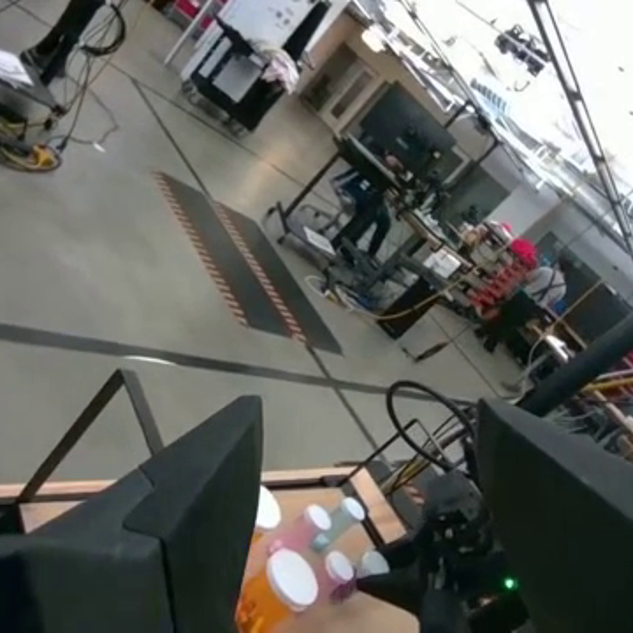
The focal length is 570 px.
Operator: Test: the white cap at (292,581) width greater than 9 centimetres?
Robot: No
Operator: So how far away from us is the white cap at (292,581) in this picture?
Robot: The depth is 0.426 metres.
